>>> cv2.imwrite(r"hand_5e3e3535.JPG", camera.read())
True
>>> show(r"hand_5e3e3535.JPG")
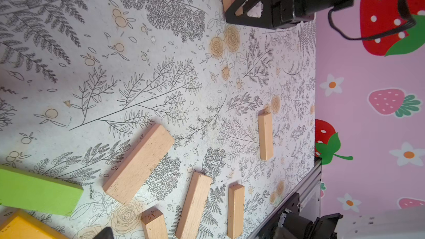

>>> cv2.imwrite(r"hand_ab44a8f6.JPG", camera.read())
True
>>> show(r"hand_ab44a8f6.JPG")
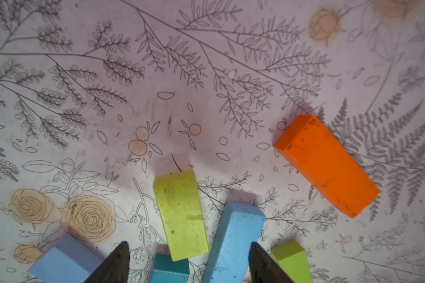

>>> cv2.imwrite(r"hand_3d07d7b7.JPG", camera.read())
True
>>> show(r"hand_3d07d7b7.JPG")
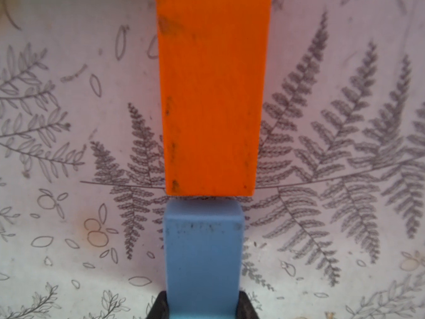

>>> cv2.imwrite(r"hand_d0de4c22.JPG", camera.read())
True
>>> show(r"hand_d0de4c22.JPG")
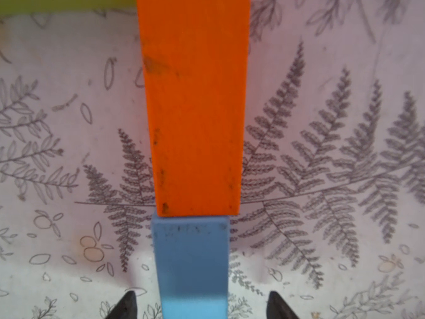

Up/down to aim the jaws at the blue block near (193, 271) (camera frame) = Up.
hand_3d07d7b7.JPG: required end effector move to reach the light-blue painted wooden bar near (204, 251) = Right 0 mm, up 33 mm, back 6 mm.
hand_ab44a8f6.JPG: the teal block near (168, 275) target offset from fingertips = Left 17 mm, down 48 mm, forward 13 mm.
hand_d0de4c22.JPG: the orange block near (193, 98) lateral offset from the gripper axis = Left 3 mm.
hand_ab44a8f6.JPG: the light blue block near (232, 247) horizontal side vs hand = Right.
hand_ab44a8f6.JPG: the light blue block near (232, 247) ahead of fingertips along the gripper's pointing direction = 22 mm.
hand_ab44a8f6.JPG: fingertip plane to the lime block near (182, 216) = 24 mm.
